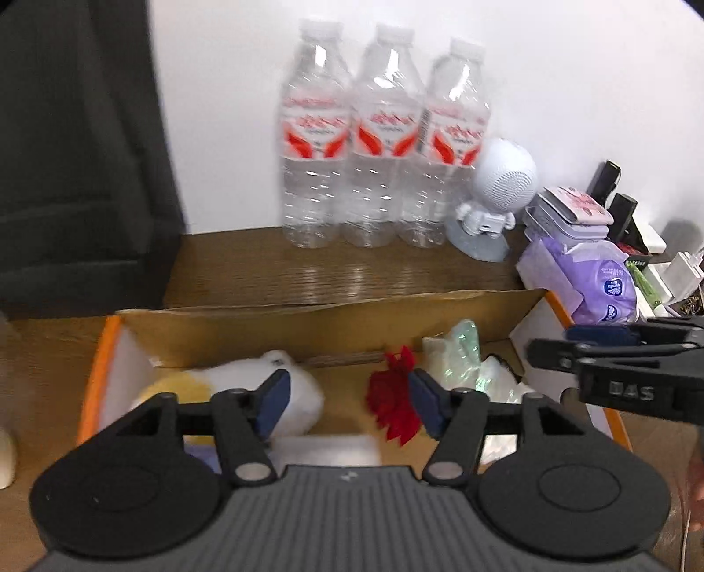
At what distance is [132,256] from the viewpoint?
0.219 meters

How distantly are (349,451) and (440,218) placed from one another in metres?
0.263

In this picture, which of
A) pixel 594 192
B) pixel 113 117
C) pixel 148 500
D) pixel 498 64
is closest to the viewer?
pixel 148 500

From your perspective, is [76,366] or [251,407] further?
[76,366]

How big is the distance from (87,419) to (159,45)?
294 millimetres

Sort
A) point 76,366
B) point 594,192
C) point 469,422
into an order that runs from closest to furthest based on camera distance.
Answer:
point 469,422 → point 76,366 → point 594,192

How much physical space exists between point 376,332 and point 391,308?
25 mm

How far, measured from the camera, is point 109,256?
21.4cm

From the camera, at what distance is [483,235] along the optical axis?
0.365 metres

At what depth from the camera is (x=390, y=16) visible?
20.9 centimetres

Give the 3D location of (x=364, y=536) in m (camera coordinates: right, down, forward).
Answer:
(0.002, 0.039, 0.042)

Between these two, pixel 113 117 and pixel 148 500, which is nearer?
pixel 148 500

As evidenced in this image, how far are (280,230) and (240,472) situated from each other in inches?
12.72

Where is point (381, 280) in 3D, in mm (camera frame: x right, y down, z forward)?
(30, -14, 322)

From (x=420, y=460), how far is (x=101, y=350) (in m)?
0.222

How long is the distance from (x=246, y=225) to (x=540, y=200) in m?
0.367

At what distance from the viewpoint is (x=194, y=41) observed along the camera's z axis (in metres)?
0.195

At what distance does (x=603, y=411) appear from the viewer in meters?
0.168

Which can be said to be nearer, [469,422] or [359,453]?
[469,422]

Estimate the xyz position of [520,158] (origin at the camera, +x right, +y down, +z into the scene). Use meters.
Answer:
(0.173, -0.139, 0.283)

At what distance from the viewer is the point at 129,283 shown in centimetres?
23.8

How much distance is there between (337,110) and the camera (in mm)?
233

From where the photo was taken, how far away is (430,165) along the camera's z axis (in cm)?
28.0
